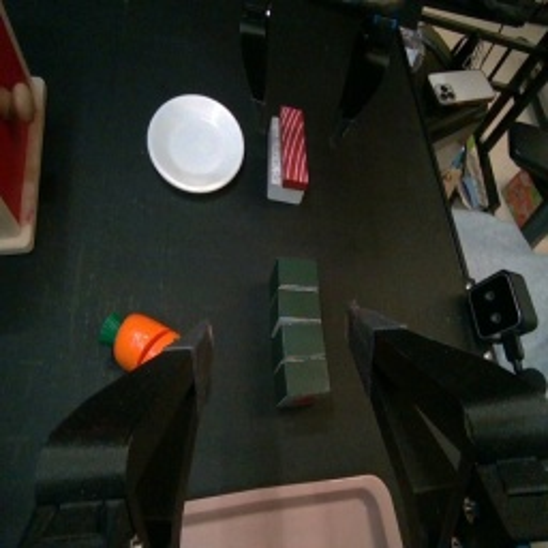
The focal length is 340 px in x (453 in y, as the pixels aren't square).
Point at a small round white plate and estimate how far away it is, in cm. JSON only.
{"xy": [195, 144], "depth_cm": 35.0}
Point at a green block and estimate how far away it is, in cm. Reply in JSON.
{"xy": [296, 384], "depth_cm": 25.6}
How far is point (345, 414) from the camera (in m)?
0.30
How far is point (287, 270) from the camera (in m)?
0.29
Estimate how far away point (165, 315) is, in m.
0.29
